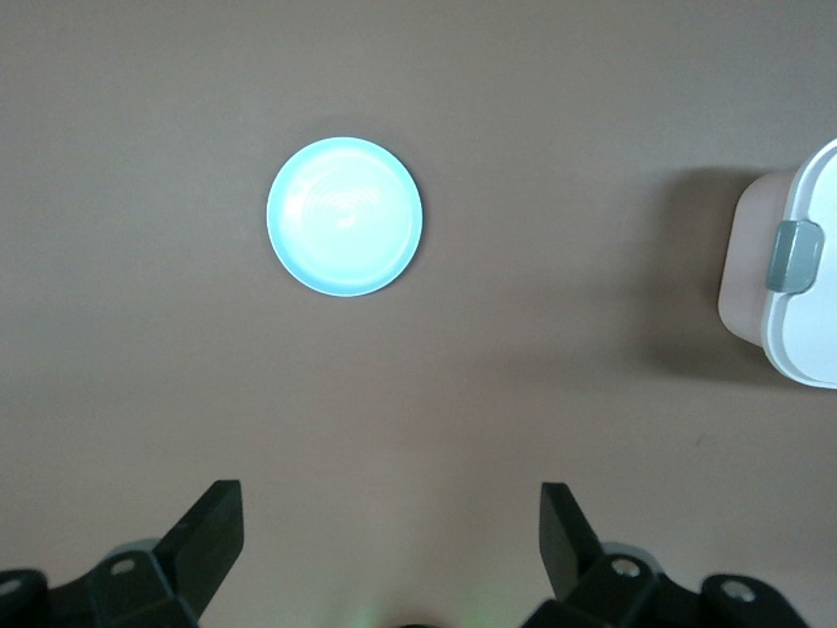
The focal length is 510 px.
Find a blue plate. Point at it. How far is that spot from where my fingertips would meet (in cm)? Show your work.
Where the fingertips would meet: pixel (390, 511), depth ≈ 16.4 cm
Blue plate: pixel (344, 203), depth ≈ 60.8 cm
Forward = object depth − fingertip depth = 60.8 − 16.4 = 44.4 cm
Right of the fingertips ≈ -8.3 cm
Down from the fingertips ≈ -20.2 cm
Straight-line distance = √(forward² + right² + down²) = √(44.4² + (-8.3)² + (-20.2)²) = 49.5 cm
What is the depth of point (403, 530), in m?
0.689
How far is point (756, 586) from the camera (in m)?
0.096
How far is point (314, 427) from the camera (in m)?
0.667
